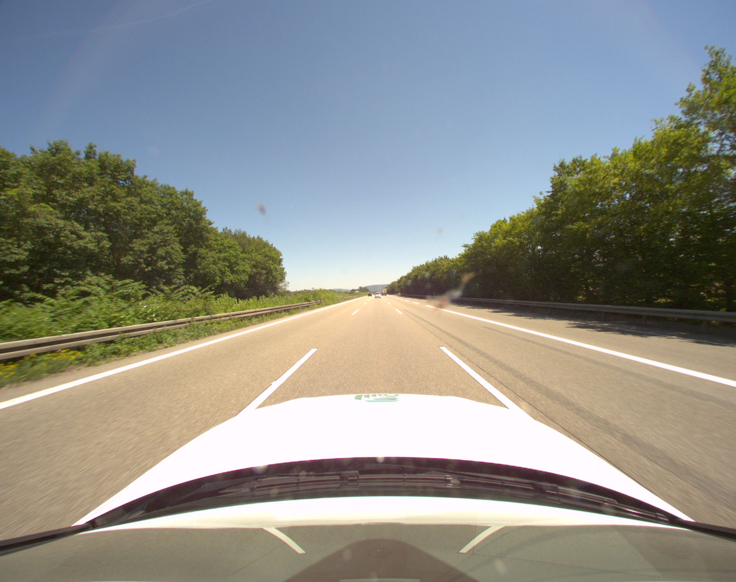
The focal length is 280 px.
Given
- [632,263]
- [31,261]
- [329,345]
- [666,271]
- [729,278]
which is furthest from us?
[31,261]

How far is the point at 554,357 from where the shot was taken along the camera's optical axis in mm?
6103

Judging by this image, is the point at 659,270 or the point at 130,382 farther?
the point at 659,270

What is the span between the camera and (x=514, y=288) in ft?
89.1

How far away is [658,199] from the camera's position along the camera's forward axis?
1274 cm

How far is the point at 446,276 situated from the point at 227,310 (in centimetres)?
4307

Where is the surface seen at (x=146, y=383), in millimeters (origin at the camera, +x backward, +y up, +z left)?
(-4740, -1591, 3911)

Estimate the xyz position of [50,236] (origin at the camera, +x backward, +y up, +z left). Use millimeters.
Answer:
(-29660, 5574, 34771)

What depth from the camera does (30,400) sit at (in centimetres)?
408

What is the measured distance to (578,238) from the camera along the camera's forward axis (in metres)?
15.7

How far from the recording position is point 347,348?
7.59 m

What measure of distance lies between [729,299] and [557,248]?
9.38m

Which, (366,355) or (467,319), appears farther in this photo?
(467,319)

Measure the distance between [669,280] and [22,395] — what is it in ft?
67.5

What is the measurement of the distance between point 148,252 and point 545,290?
45.5 metres

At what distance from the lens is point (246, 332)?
1111 cm

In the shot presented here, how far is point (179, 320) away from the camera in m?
9.54

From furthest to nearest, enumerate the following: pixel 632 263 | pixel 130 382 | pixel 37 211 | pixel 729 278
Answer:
pixel 37 211
pixel 632 263
pixel 729 278
pixel 130 382

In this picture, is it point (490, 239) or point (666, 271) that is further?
point (490, 239)

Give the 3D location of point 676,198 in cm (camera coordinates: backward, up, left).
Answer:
(-1271, 412, -1401)

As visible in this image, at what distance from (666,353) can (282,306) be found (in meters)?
19.1

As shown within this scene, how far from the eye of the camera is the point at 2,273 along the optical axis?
86.7ft

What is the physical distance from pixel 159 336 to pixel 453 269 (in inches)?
1581
